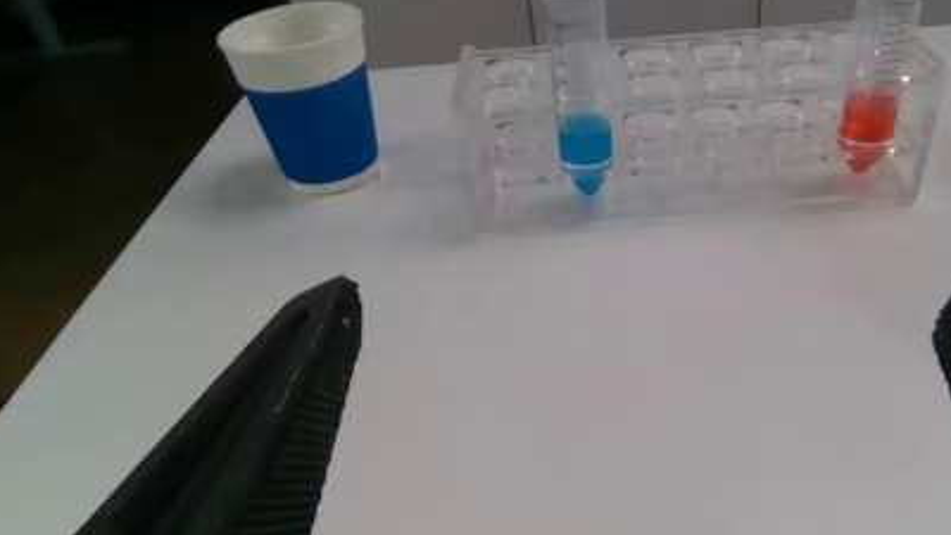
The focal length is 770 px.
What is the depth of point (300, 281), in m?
0.396
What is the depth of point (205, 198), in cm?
46.8
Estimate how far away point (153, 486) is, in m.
0.078
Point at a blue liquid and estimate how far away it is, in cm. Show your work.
Position in the image: (586, 148)
Endpoints: (586, 115), (586, 193)
Span in pixels = 193 − 115 = 78 px
Actual span ≈ 4.1 cm
Distance = focal length × actual span ÷ span in pixels = 770 × 4.1 ÷ 78 = 40.5 cm
